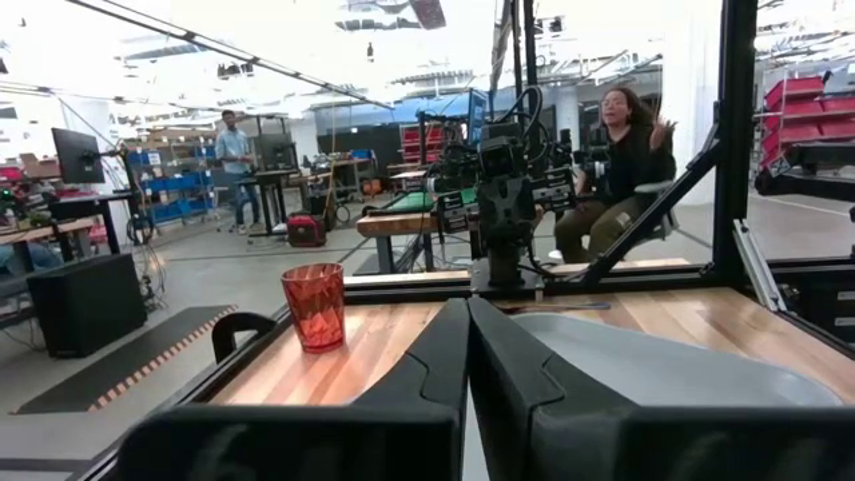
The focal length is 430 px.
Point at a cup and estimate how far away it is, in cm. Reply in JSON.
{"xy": [313, 282], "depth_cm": 60.9}
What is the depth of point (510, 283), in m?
0.767
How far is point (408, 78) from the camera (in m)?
5.532
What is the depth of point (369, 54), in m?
5.437
